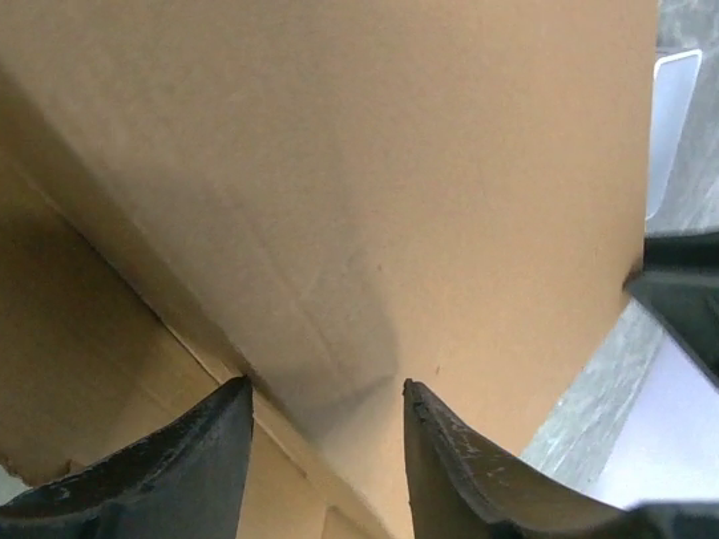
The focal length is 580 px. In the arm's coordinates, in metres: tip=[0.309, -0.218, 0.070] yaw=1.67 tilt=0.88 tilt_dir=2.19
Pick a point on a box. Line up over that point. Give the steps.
Box: at (346, 171)
Spot straight below the gripper: (327, 389)
Gap right in the picture ≈ 0.002 m
Gap up in the picture ≈ 0.056 m
Picture right, in the arm's axes = (cos(yaw), sin(yaw)) = (cos(1.67), sin(1.67)) = (-0.099, 0.995)
Picture up, in the arm's axes = (-sin(yaw), cos(yaw)) = (-0.995, -0.099)
Move = gap right · picture right + gap up · picture up = 0.002 · (-0.099, 0.995) + 0.056 · (-0.995, -0.099) = (-0.056, -0.004) m
New position = tip + move = (0.309, -0.218) + (-0.056, -0.004) = (0.253, -0.222) m
Distance to move = √((-0.056)² + (-0.004)²) = 0.056 m
Lined up to begin with (within 0.02 m)? 0.056 ≥ 0.02, so no
